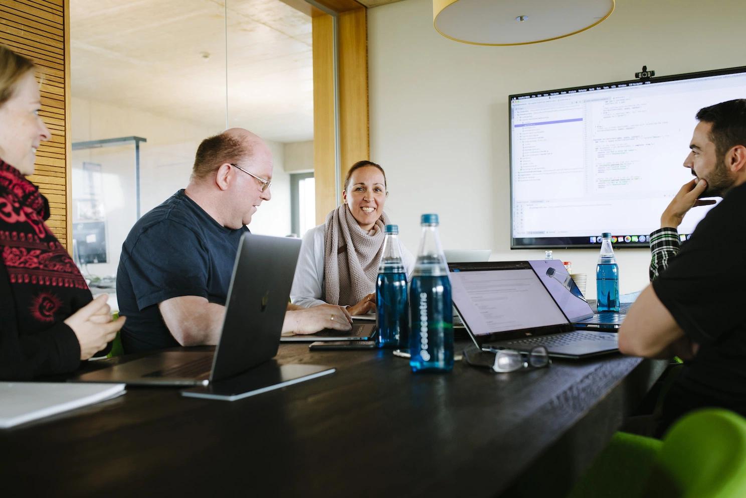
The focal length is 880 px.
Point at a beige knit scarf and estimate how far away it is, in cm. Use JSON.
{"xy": [351, 257], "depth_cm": 287.4}
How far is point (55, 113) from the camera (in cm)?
273.2
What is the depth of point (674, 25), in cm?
347.3
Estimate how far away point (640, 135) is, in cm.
351.1
